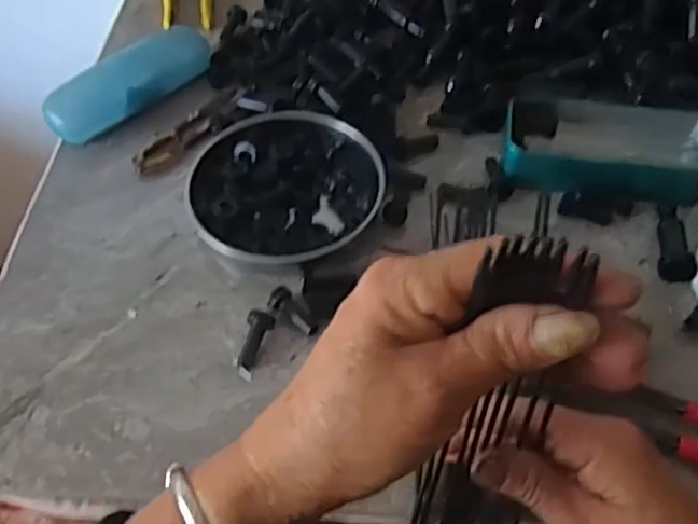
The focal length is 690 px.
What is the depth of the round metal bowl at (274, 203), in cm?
49.9
